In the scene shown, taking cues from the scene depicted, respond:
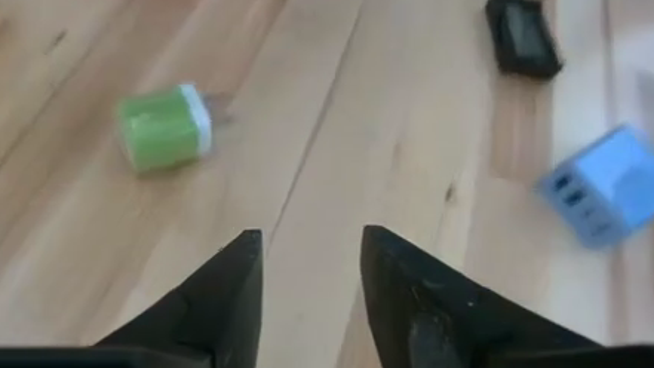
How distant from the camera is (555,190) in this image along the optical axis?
10.53 inches

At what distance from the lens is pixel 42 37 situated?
22.5 centimetres

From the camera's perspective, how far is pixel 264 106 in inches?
9.69

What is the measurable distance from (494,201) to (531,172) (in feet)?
0.112

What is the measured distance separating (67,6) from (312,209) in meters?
0.169

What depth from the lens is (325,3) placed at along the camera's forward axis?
295mm

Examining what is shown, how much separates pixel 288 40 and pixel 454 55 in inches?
4.20

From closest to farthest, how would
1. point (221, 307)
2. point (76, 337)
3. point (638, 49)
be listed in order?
point (221, 307)
point (76, 337)
point (638, 49)

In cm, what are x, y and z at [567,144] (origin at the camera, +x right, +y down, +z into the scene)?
(14.0, -2.3, 29.8)

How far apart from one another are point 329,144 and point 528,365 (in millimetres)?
198

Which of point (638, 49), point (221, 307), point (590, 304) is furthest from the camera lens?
point (638, 49)

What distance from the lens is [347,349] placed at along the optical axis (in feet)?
0.661

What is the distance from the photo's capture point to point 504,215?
0.849ft

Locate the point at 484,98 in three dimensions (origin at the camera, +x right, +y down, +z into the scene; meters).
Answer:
(0.093, -0.051, 0.296)

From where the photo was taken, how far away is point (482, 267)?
0.240 meters

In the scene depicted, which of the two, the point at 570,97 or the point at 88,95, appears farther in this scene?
the point at 570,97

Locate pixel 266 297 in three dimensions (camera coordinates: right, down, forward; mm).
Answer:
(-26, 47, 201)

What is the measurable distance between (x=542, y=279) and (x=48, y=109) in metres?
0.250

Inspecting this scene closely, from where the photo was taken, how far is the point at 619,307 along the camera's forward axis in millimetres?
253

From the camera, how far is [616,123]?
32.0cm

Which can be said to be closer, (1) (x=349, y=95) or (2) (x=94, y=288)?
(2) (x=94, y=288)

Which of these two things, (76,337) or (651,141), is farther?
(651,141)

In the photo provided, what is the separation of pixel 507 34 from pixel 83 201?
26.8 cm
